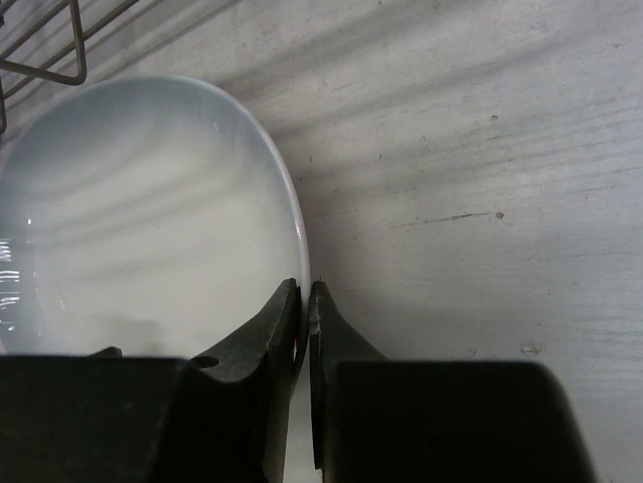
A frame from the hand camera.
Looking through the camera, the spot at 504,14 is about 14 cm away.
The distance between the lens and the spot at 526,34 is 13 cm.
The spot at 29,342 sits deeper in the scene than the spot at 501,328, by 12 cm.
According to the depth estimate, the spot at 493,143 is 14 cm from the camera.
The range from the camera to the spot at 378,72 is 16 cm.
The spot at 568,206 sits 13 cm from the camera.
